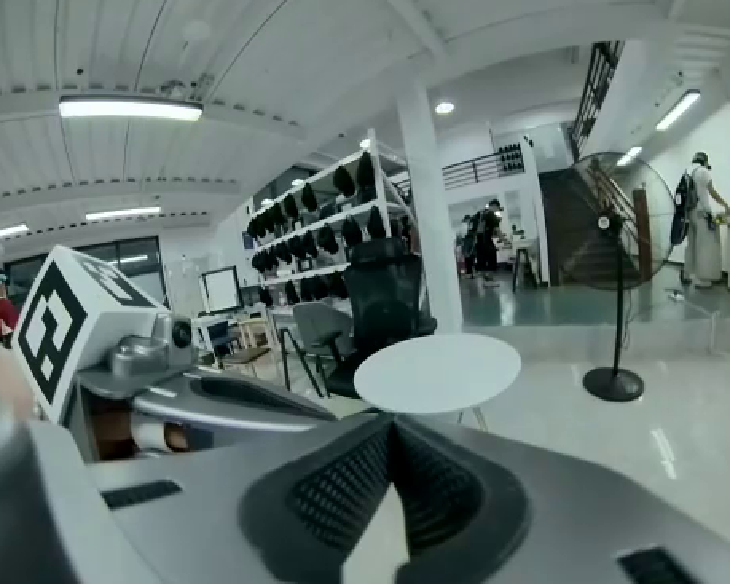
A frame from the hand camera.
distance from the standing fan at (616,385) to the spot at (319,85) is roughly 3.48 m
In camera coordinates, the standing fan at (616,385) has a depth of 0.94 m.
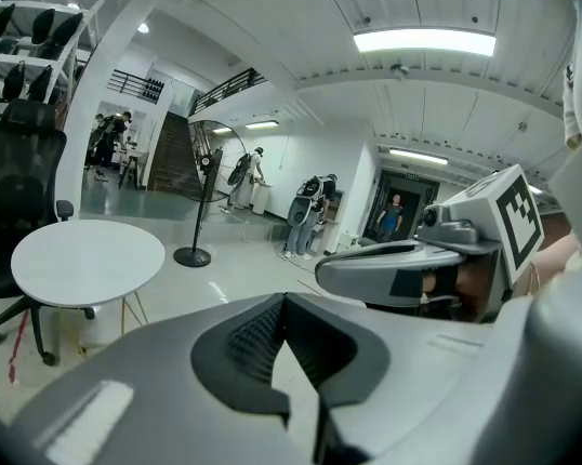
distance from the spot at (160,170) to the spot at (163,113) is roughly 1.22 m
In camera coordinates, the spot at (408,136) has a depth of 2.66 m.
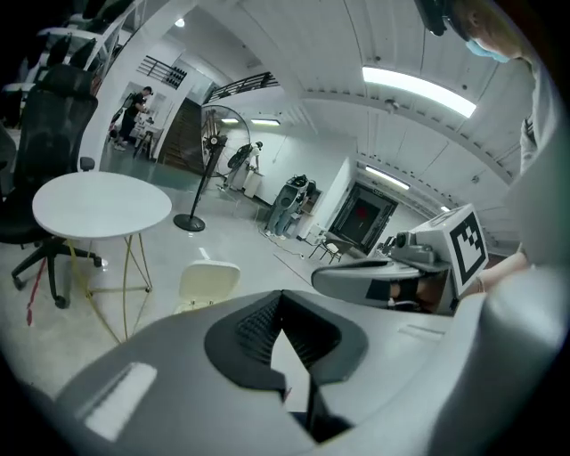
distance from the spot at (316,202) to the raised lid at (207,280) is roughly 2.93 m
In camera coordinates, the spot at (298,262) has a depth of 2.12 m.
